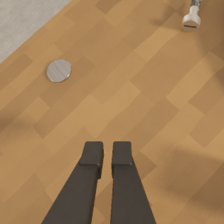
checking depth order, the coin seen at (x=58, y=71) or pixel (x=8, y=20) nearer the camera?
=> The coin seen at (x=58, y=71).
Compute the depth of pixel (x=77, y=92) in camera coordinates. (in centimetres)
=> 17.7 centimetres.
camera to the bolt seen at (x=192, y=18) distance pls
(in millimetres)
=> 160 millimetres.
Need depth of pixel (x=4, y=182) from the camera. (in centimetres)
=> 16.6 centimetres.
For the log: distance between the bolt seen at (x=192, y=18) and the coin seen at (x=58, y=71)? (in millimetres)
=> 123 millimetres.
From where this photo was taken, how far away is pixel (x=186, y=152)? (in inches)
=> 5.7 inches.
